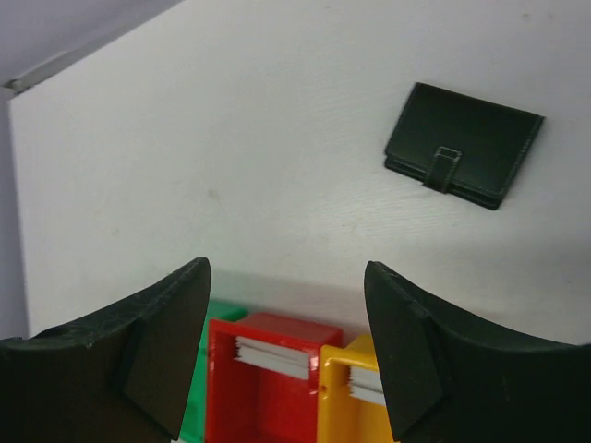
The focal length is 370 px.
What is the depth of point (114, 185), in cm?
54.1
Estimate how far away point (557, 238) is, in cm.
28.1
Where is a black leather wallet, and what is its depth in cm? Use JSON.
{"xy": [460, 143], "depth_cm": 29.3}
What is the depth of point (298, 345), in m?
0.305
